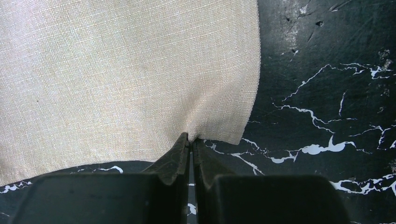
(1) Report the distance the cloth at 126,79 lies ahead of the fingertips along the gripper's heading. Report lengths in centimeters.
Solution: ~3.9 cm.
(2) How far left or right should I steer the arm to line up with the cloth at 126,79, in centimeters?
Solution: 5.1 cm to the left.
